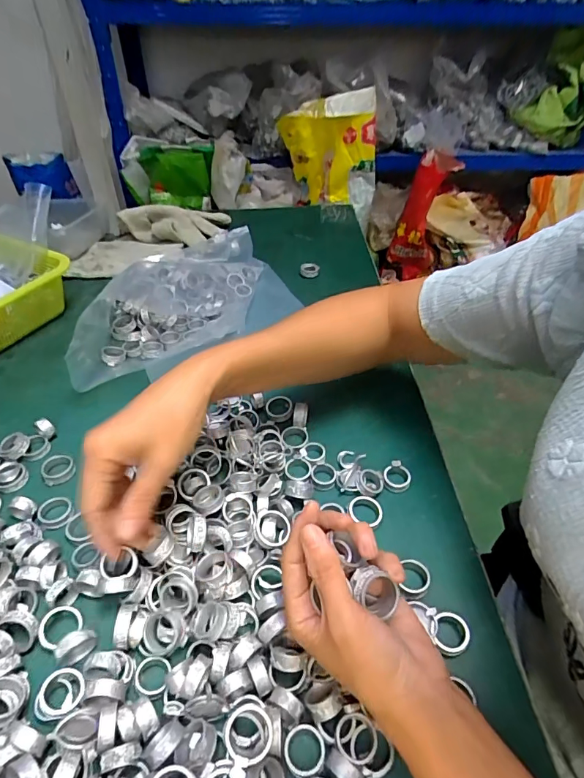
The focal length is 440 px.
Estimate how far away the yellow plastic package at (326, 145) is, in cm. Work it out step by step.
Edges: (343, 92), (343, 204)
Actual size ≈ 38.4 cm
Apparent size = 204 - 92 = 112 px
Depth = focal length · actual size / apparent size = 440 · 38.4 / 112 = 150.9 cm
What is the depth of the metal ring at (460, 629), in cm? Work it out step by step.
Edges: (452, 612), (452, 657)
Actual size ≈ 3.0 cm
Apparent size = 657 - 612 = 45 px
Depth = focal length · actual size / apparent size = 440 · 3.0 / 45 = 29.3 cm
